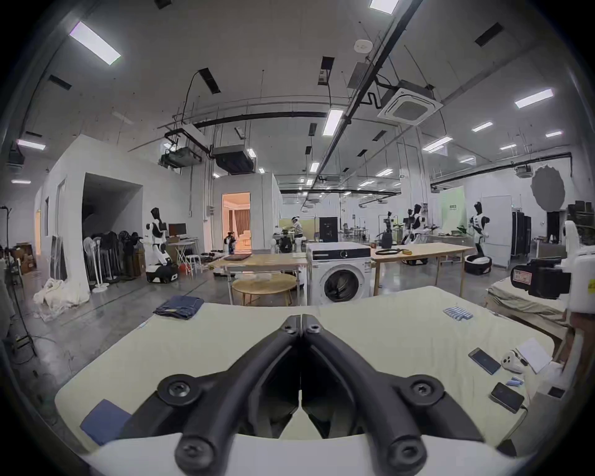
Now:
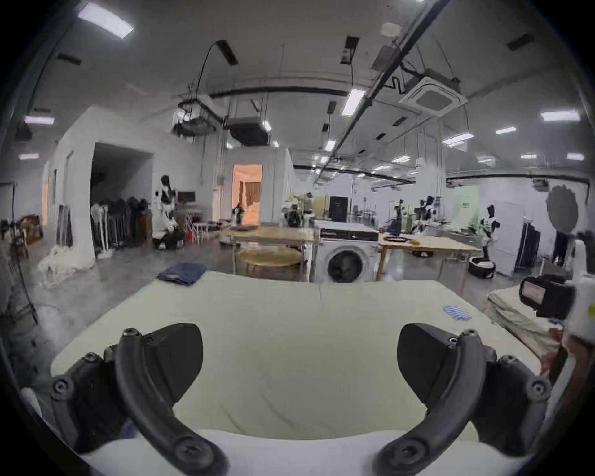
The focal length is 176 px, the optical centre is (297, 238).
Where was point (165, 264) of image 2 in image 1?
[161, 297]
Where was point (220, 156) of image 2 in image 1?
[207, 186]
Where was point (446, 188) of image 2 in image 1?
[431, 194]
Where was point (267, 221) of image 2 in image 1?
[259, 248]
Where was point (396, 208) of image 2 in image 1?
[385, 221]
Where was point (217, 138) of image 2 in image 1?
[203, 168]
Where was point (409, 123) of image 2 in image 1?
[389, 136]
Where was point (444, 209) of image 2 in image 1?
[432, 214]
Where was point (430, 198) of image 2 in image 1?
[418, 206]
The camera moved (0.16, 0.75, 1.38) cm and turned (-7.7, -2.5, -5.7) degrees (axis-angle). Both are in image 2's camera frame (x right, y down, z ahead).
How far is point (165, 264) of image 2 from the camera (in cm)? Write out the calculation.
Same point in image 1: (161, 297)
Lens distortion: too large to triangulate
Depth by eye ≈ 238.1 cm
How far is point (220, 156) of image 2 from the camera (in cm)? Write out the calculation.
Same point in image 1: (207, 186)
Lens distortion: too large to triangulate
Depth by eye ≈ 560.9 cm
